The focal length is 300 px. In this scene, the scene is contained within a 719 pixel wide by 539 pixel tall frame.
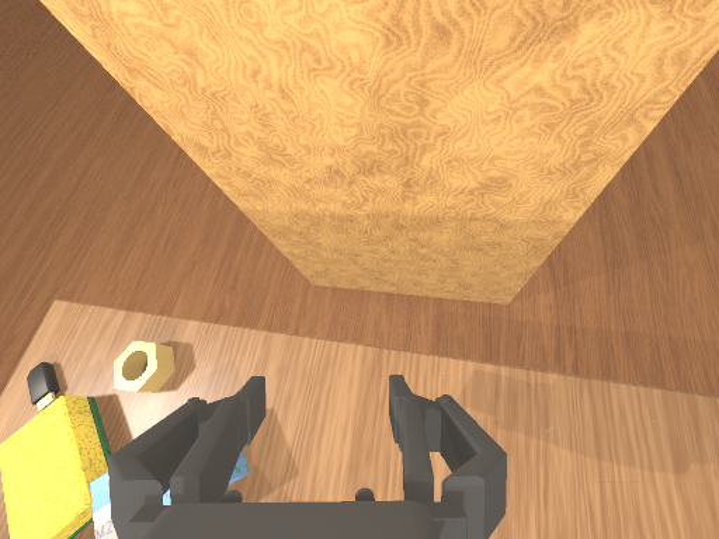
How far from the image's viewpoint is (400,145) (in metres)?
0.398

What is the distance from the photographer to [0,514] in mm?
246

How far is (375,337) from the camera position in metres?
0.924

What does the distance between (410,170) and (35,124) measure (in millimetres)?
2582

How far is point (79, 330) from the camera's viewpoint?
304 mm

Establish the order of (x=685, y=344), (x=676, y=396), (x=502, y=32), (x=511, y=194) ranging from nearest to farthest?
(x=676, y=396) → (x=502, y=32) → (x=511, y=194) → (x=685, y=344)

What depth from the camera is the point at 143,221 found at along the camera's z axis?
1326mm

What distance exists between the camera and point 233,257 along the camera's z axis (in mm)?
1150

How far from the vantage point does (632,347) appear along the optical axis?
30.82 inches

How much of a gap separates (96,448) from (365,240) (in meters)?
0.522

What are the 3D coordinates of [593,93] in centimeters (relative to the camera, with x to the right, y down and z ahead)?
(22.7, -17.1, 29.6)

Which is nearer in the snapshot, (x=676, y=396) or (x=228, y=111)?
(x=676, y=396)

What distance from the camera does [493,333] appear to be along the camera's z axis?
2.830 feet

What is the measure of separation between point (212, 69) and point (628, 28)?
0.395m

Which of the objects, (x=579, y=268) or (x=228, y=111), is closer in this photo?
(x=228, y=111)

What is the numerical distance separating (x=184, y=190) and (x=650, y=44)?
150.7 cm

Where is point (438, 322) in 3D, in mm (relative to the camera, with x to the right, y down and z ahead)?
(236, 156, 905)
